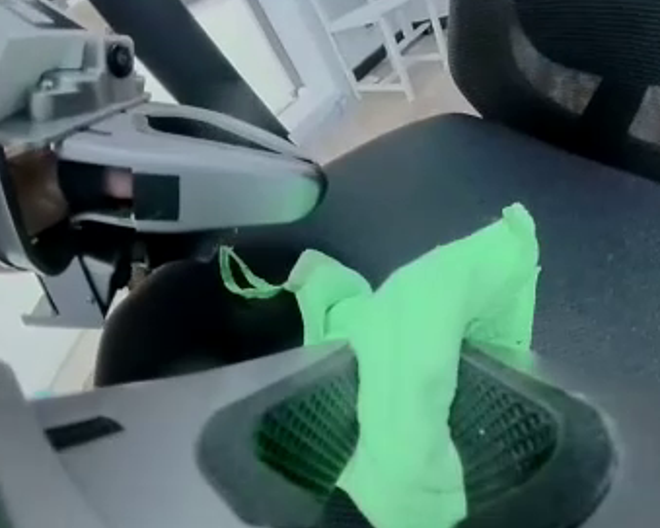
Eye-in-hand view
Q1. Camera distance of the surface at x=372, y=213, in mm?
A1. about 226 millimetres

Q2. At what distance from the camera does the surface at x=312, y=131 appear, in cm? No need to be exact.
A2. about 143 centimetres

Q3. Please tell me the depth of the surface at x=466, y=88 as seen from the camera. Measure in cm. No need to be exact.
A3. about 27 centimetres

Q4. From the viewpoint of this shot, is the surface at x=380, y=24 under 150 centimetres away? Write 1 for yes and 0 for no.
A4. 1

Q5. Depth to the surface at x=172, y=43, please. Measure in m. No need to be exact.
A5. about 0.20 metres

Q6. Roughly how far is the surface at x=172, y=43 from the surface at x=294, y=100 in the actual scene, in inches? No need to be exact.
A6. about 64 inches

